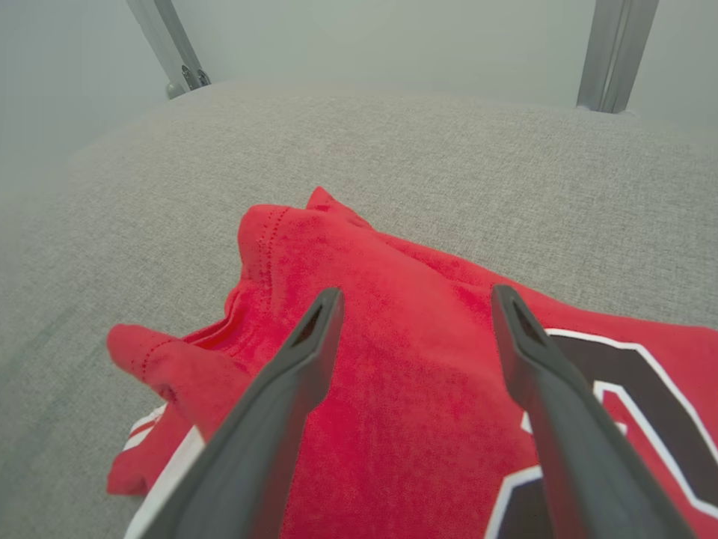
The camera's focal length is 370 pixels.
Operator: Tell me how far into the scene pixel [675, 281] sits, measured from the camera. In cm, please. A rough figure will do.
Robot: 16
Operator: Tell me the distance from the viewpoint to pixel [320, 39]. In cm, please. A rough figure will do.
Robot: 77
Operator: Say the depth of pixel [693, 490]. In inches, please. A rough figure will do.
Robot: 3
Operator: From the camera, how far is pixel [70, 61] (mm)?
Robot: 815
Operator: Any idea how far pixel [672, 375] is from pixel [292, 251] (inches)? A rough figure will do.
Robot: 6
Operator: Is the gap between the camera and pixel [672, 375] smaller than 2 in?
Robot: No
